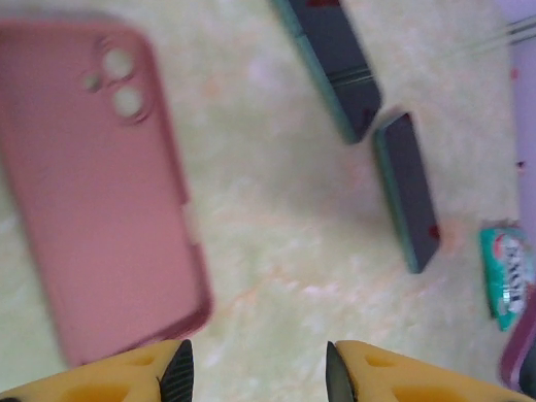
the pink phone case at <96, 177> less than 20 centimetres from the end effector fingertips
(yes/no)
Yes
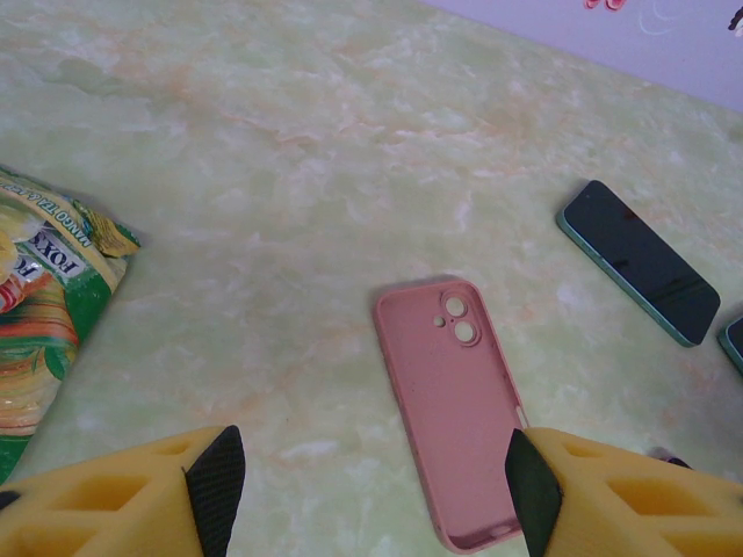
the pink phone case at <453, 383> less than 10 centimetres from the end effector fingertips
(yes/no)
No
